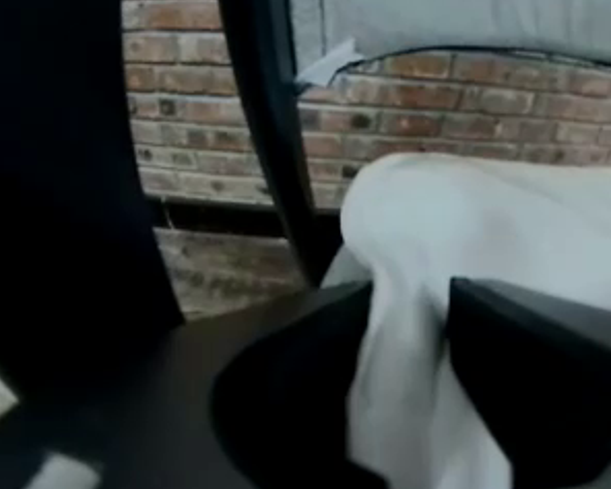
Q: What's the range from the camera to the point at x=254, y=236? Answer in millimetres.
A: 819 millimetres
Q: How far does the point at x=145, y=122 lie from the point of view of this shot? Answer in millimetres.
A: 630 millimetres
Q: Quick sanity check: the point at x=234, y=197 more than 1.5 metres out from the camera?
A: no
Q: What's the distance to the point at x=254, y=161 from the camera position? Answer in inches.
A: 25.6 inches
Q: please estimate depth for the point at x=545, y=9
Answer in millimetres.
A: 176 millimetres
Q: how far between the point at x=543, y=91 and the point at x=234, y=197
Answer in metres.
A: 0.697 metres
